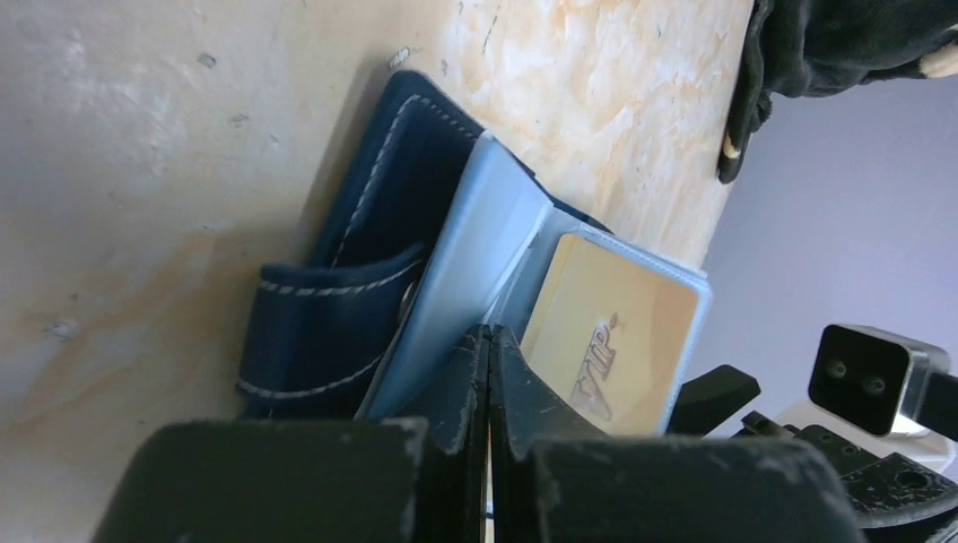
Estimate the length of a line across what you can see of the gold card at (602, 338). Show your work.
True size ≈ 5.1 cm
Endpoints: (533, 312), (677, 366)
Apparent size = √((677 - 533)² + (366 - 312)²) = 154 px
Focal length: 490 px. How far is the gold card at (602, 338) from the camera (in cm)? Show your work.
Depth = focal length × true size / apparent size = 490 × 5.1 / 154 = 16.2 cm
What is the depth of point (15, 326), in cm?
5.2
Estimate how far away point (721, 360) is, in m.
0.612
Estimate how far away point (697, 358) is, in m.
0.627
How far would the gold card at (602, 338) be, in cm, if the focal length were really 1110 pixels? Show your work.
Depth = focal length × true size / apparent size = 1110 × 5.1 / 154 = 36.8 cm
